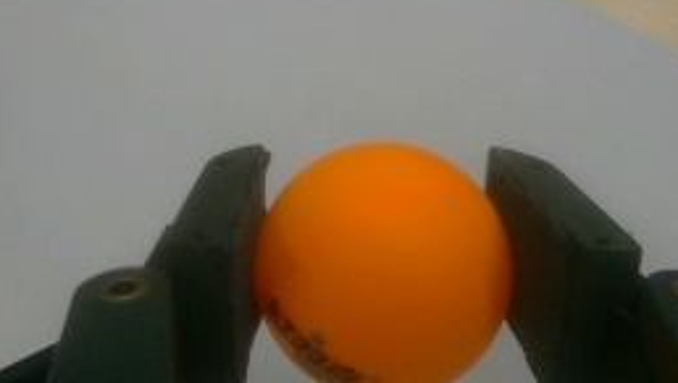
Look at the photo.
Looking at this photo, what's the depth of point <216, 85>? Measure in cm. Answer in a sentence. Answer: Point <216, 85> has a depth from the camera of 23.7 centimetres.
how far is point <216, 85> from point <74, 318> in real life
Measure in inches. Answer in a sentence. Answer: Measured point to point, point <74, 318> and point <216, 85> are 7.3 inches apart.
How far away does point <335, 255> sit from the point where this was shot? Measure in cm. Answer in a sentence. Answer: The distance from the camera to point <335, 255> is 7.4 centimetres.
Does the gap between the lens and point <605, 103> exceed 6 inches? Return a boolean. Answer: True
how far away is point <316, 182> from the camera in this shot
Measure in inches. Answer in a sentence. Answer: The camera sees point <316, 182> at a depth of 3.2 inches.
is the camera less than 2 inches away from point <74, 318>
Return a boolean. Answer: False
